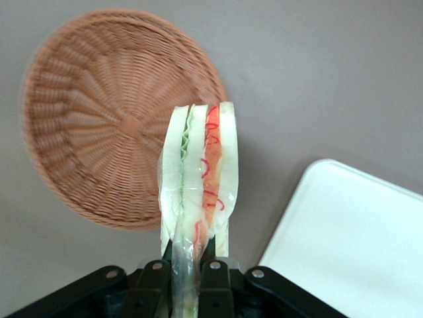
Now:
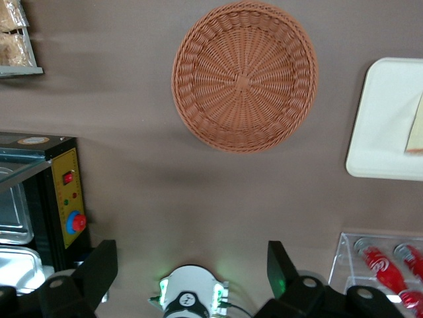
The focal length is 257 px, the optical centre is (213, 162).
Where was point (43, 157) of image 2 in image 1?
out of view
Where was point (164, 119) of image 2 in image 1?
[20, 139]
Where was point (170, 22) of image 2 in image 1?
[56, 12]
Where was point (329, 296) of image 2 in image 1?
on the gripper
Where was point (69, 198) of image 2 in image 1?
out of view
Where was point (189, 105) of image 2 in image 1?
[48, 133]
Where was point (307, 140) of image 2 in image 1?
hidden
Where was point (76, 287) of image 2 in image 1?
on the gripper
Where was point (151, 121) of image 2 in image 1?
[2, 136]
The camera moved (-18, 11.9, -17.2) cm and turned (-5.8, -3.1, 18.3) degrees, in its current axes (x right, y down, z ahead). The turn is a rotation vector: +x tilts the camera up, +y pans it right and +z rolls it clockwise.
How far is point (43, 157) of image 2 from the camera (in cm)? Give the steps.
Match in image 1: out of view, so can't triangulate
Estimated depth ≈ 51.8 cm
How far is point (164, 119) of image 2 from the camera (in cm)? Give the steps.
Match in image 1: (20, 139)
Lens distortion: small
Without the rotation = (20, 139) rotated by (5.8, 3.1, -18.3) degrees = (39, 172)
Shift in x = 39 − 164 = -125 px
Pixels from centre = 39 − 213 = -174 px
Depth = (focal length × move right − pixels from centre × move ahead) ÷ shift = (257 × (-18) − (-174) × (-17.2)) ÷ (-125) = (-4626 − 2992.8) ÷ (-125) = -7618.8 ÷ (-125) = 61.0 cm
